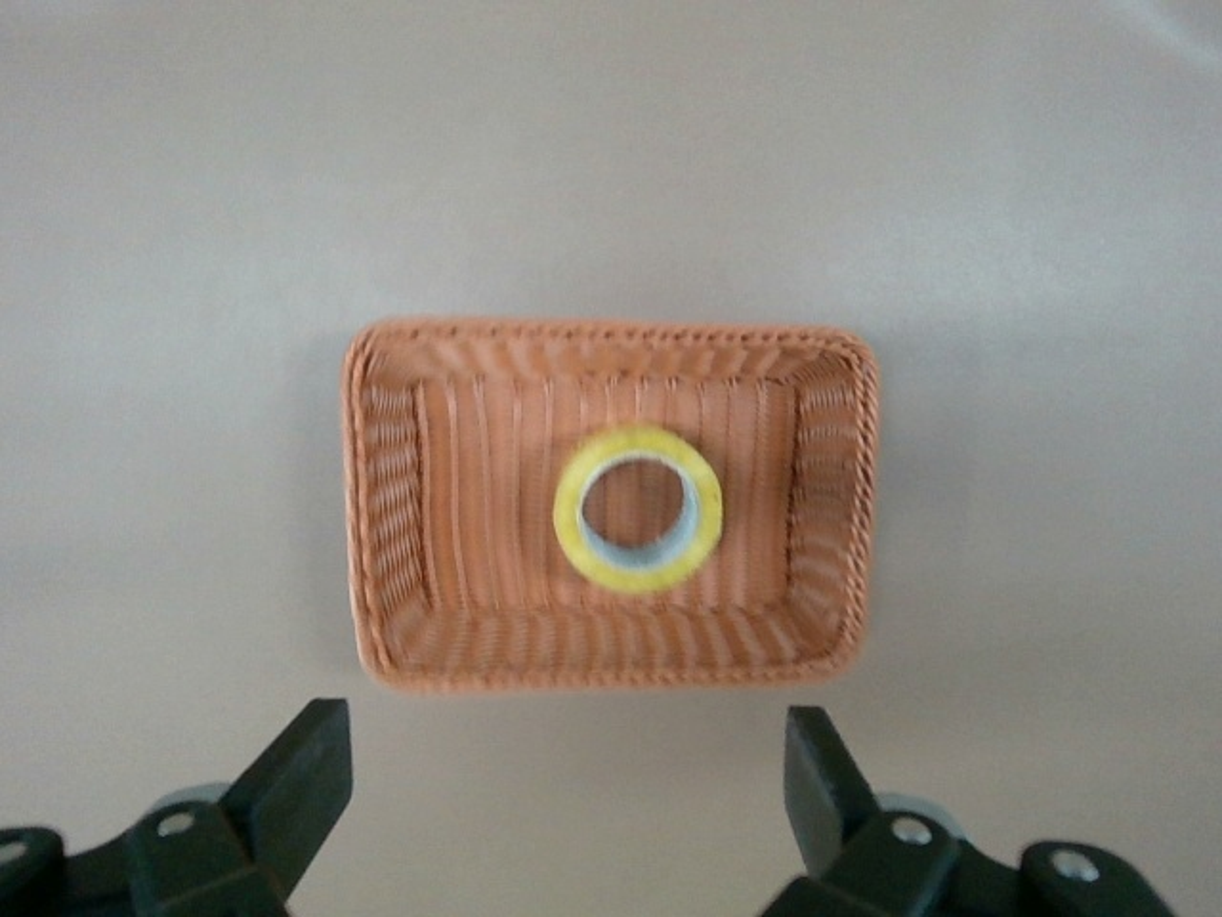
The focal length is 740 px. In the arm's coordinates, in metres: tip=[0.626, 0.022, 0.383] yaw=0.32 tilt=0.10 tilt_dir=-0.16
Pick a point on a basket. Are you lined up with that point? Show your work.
Basket: pixel (468, 411)
Spot straight below the gripper: (556, 494)
Error right in the picture ≈ -0.060 m
Error up in the picture ≈ 0.054 m
Picture right, in the arm's axes = (cos(yaw), sin(yaw)) = (cos(0.32), sin(0.32)) = (0.949, 0.315)
Picture up, in the arm's axes = (-sin(yaw), cos(yaw)) = (-0.315, 0.949)
Move = error right × picture right + error up × picture up = -0.060 × (0.949, 0.315) + 0.054 × (-0.315, 0.949) = (-0.074, 0.032) m
Target = tip + move = (0.626, 0.022) + (-0.074, 0.032) = (0.552, 0.054) m
Distance to move = √((-0.074)² + 0.032²) = 0.081 m
Lined up (within 0.02 m)? 0.081 ≥ 0.02, so no
